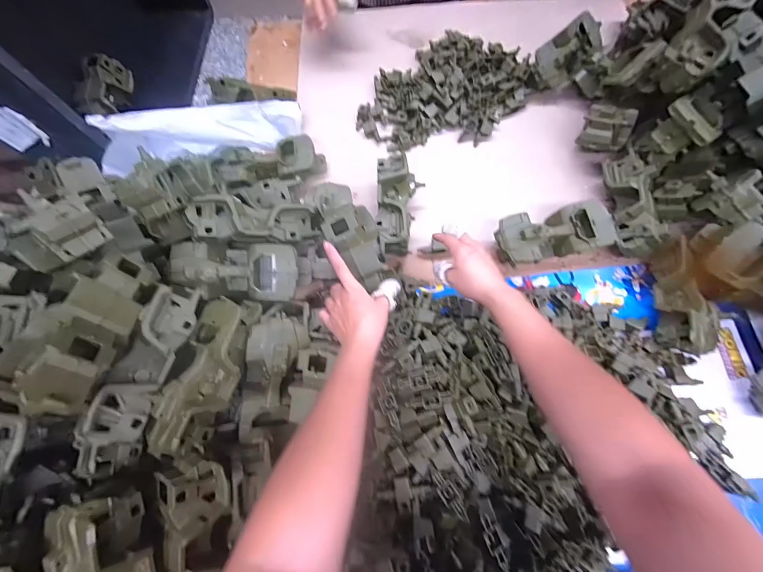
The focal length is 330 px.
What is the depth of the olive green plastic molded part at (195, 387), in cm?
39.8
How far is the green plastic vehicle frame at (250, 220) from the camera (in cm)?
48.1
